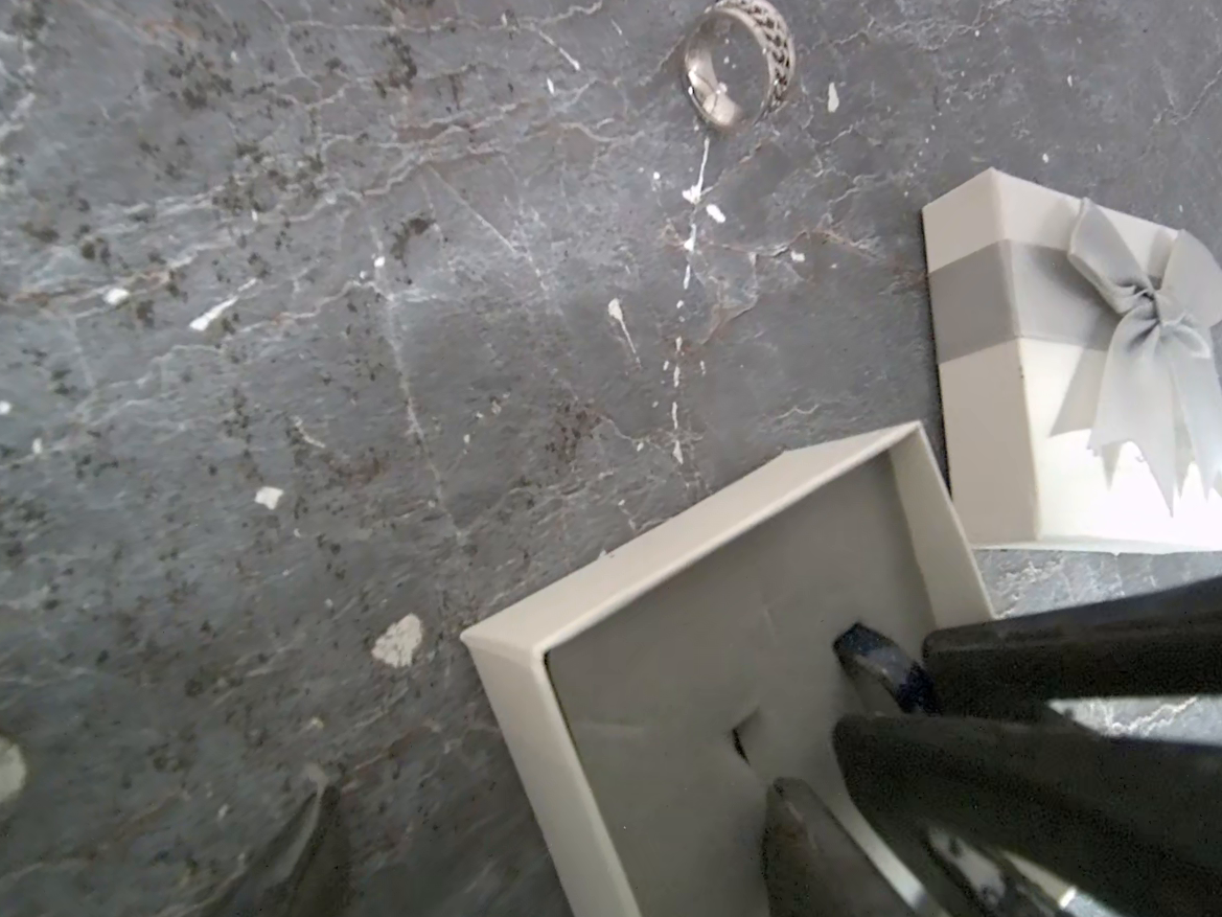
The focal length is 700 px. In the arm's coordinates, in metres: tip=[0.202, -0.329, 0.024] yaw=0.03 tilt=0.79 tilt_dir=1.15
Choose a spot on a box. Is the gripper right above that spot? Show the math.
Box: pixel (667, 690)
Spot straight below the gripper: (555, 834)
Gap right in the picture ~ 0.011 m
Gap up in the picture ~ 0.018 m
Picture right, in the arm's axes = (cos(yaw), sin(yaw)) = (cos(0.03), sin(0.03)) = (1.000, 0.030)
Picture up, in the arm's axes = (-sin(yaw), cos(yaw)) = (-0.030, 1.000)
Move = gap right * picture right + gap up * picture up = 0.011 * (1.000, 0.030) + 0.018 * (-0.030, 1.000) = (0.010, 0.018) m
Goal = tip + move = (0.202, -0.329) + (0.010, 0.018) = (0.212, -0.311) m
Distance to move = sqrt(0.010**2 + 0.018**2) = 0.021 m
Lined up (within 0.02 m)? 0.021 >= 0.02, so no
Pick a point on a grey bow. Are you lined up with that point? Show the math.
Grey bow: pixel (1161, 407)
Spot straight below the gripper: (555, 834)
Gap right in the picture ~ 0.137 m
Gap up in the picture ~ 0.068 m
Picture right, in the arm's axes = (cos(yaw), sin(yaw)) = (cos(0.03), sin(0.03)) = (1.000, 0.030)
Picture up, in the arm's axes = (-sin(yaw), cos(yaw)) = (-0.030, 1.000)
Move = gap right * picture right + gap up * picture up = 0.137 * (1.000, 0.030) + 0.068 * (-0.030, 1.000) = (0.135, 0.072) m
Goal = tip + move = (0.202, -0.329) + (0.135, 0.072) = (0.337, -0.257) m
Distance to move = sqrt(0.135**2 + 0.072**2) = 0.153 m
Lined up (within 0.02 m)? 0.153 >= 0.02, so no
